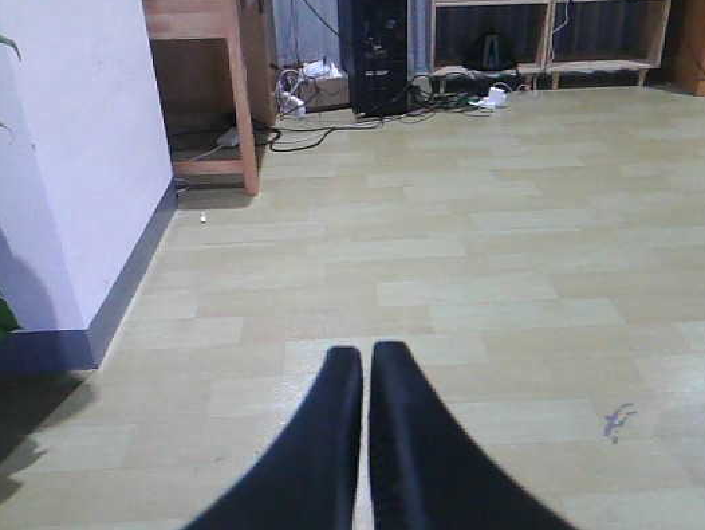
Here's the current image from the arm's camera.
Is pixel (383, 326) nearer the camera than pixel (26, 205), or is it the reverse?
pixel (26, 205)
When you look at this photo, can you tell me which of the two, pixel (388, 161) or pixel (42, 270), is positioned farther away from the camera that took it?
pixel (388, 161)
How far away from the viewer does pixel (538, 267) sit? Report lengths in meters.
approx. 1.88 m
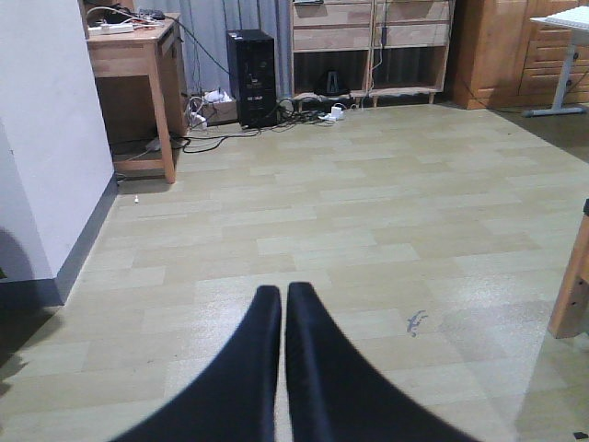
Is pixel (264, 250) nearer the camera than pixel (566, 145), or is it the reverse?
pixel (264, 250)
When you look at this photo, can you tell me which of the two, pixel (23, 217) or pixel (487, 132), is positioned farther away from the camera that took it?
pixel (487, 132)
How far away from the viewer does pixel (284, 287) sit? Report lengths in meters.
approx. 1.57 m
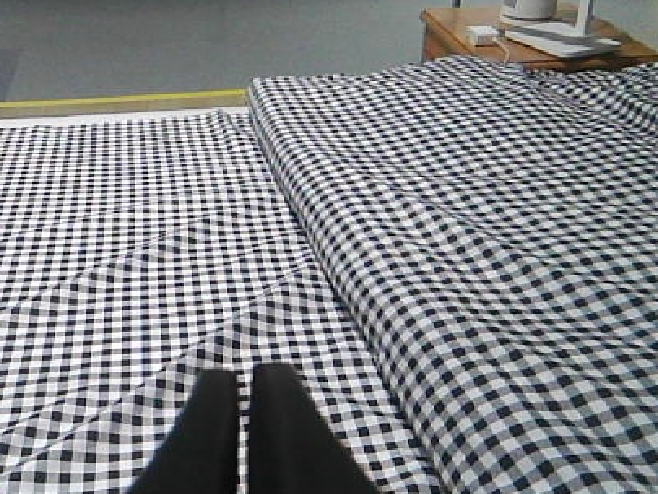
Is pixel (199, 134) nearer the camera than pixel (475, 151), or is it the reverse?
pixel (475, 151)
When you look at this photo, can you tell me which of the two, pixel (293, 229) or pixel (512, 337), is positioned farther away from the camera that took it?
pixel (293, 229)
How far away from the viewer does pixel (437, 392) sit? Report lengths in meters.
approx. 0.71 m
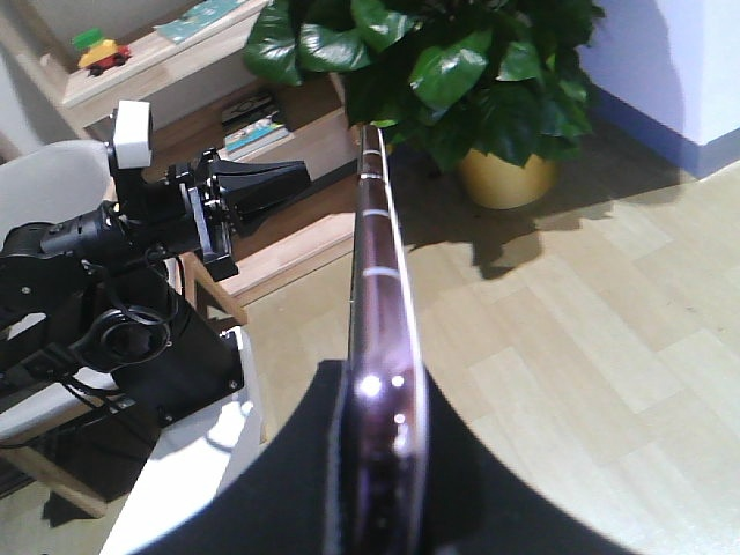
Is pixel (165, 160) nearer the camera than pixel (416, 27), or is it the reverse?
pixel (416, 27)
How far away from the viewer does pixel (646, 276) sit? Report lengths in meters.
approx. 1.40 m
